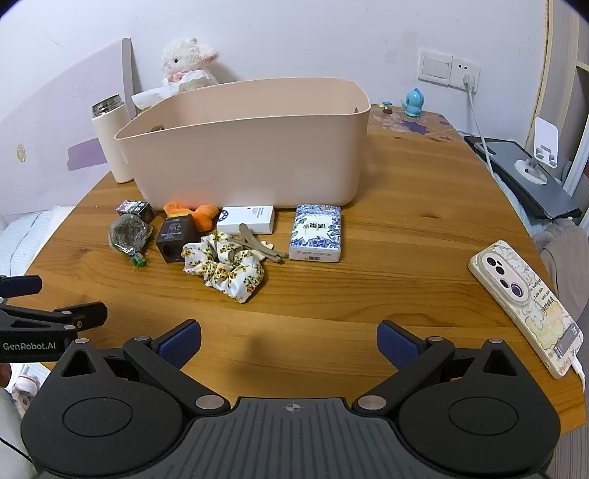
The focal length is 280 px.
Prompt: Do you know how wide the blue-and-white tissue pack is?
Response: 4.5 centimeters.

Prompt: Determine the distance from the beige tub at column 279, row 142 to the blue-and-white tissue pack at column 316, row 238.
Response: 9.5 centimeters.

Prompt: From where this photo was taken, how far away is the beige tub?
Response: 23.3 centimeters.

Prompt: What's the z-distance of the white box at column 258, row 218 from the camera?
Response: 28.1 centimeters.

